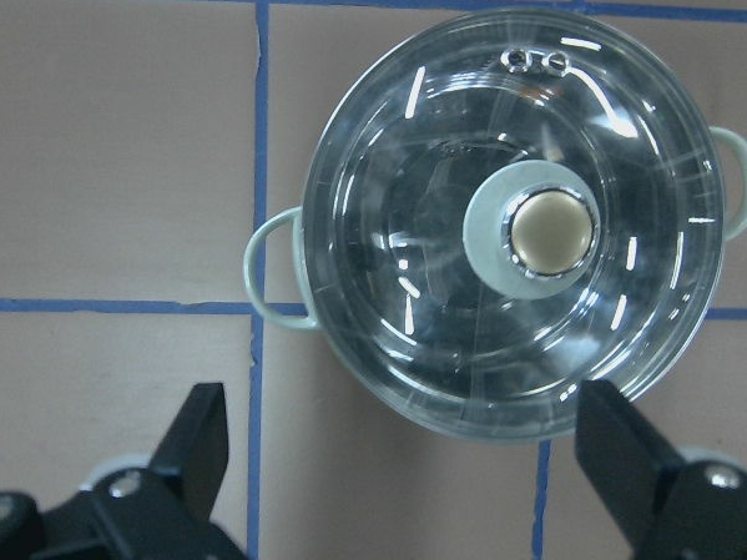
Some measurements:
the pot @ <513, 228> less than 30cm from the end effector fingertips
(yes/no) Answer: Yes.
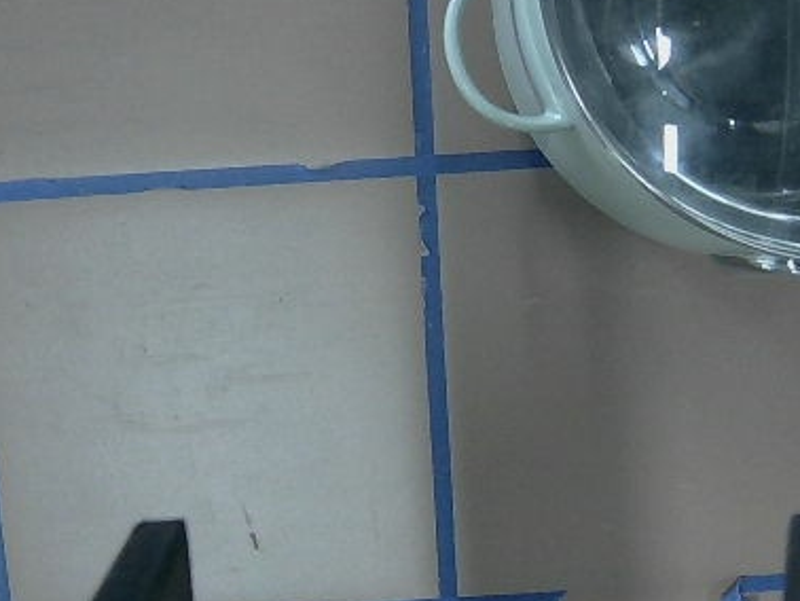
the pot @ <786, 20> less than 19cm from the end effector fingertips
(yes/no) Answer: No.
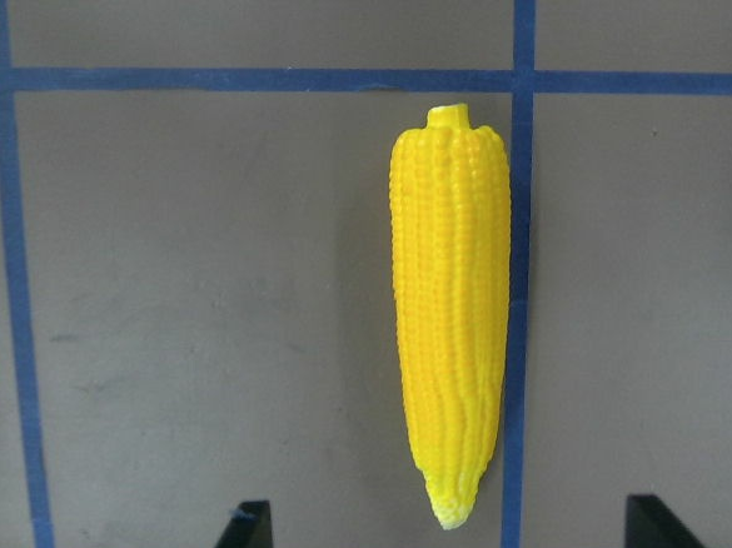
the corn @ <451, 187> less than 20cm from the end effector fingertips
(yes/no) Answer: Yes.
